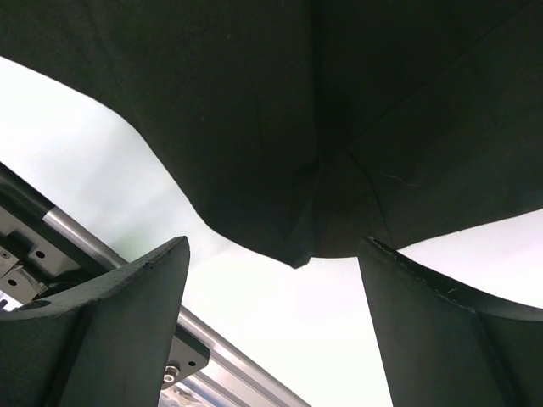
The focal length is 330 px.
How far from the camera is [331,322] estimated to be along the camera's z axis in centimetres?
27.5

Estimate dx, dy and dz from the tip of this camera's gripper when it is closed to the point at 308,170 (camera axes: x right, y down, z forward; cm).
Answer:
(2.1, -3.4, 4.4)

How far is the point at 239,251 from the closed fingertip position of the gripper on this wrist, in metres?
0.097

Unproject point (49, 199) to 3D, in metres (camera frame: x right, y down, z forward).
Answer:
(-0.153, 0.000, 0.227)

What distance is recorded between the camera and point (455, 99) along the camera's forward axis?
0.578 feet

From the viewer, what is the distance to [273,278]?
0.830 feet

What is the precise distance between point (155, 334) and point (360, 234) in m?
0.143

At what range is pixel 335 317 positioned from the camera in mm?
272

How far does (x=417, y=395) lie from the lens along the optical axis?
0.298 feet

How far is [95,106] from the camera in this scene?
7.88 inches

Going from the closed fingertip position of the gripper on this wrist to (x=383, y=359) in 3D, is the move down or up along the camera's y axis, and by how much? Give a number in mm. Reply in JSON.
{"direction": "down", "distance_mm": 41}

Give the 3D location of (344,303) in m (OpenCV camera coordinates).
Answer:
(0.055, 0.083, 0.264)

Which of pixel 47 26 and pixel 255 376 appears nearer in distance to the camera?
pixel 47 26

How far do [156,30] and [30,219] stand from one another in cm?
15.7

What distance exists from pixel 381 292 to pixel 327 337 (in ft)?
0.604

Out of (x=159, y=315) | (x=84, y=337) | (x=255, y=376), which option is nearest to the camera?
(x=84, y=337)

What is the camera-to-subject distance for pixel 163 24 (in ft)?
0.519

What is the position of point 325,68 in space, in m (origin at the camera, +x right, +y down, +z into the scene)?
(0.026, -0.068, 0.173)

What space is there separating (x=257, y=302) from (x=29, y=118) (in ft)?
0.648

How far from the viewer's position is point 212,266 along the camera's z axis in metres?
0.249

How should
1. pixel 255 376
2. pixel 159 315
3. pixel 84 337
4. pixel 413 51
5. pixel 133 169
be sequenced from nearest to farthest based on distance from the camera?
pixel 84 337 → pixel 159 315 → pixel 413 51 → pixel 133 169 → pixel 255 376

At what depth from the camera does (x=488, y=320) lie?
0.060 m

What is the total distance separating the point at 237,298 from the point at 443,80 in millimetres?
202

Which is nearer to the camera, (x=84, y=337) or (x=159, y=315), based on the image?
(x=84, y=337)

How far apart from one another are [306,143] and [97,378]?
0.470ft

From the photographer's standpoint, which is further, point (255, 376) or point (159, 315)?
point (255, 376)

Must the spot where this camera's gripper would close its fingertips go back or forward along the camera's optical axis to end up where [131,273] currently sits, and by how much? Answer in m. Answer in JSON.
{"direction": "back", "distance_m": 0.047}
